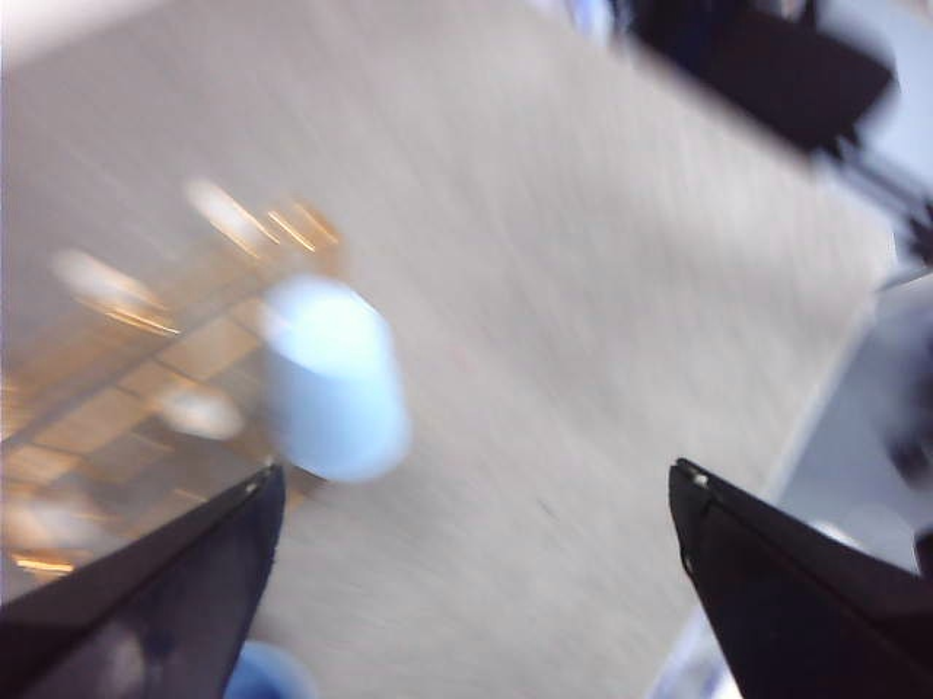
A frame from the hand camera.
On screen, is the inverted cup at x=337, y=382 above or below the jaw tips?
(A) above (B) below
A
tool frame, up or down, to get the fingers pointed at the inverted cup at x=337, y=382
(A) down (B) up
A
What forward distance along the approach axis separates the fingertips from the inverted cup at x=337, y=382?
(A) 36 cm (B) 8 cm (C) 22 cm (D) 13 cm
C
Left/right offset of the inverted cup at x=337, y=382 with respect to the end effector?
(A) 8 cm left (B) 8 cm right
A
